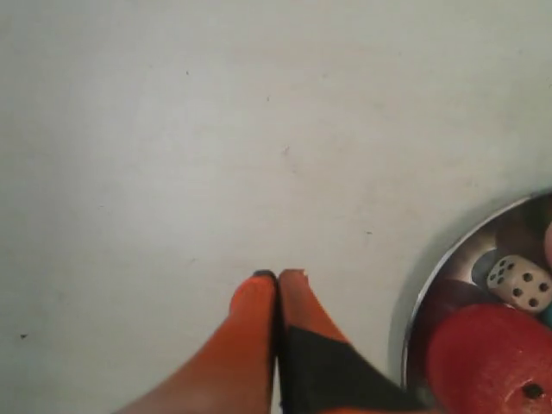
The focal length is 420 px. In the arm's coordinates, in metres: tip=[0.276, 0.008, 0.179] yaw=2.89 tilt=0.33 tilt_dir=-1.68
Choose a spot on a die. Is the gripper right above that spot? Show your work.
Die: pixel (519, 282)
Going straight down, the gripper lands at: (289, 223)
Offset right in the image ≈ 0.145 m
Offset up in the image ≈ -0.032 m
Image right, in the arm's axes = (cos(yaw), sin(yaw)) = (cos(2.89), sin(2.89)) = (-0.969, 0.249)
Image up, in the arm's axes = (-sin(yaw), cos(yaw)) = (-0.249, -0.969)
Move = offset right · image right + offset up · image up = 0.145 · (-0.969, 0.249) + (-0.032) · (-0.249, -0.969) = (-0.133, 0.067) m
Target = tip + move = (0.276, 0.008) + (-0.133, 0.067) = (0.143, 0.075) m
Distance to move = √((-0.133)² + 0.067²) = 0.149 m
Lined up (within 0.02 m)? 0.149 ≥ 0.02, so no
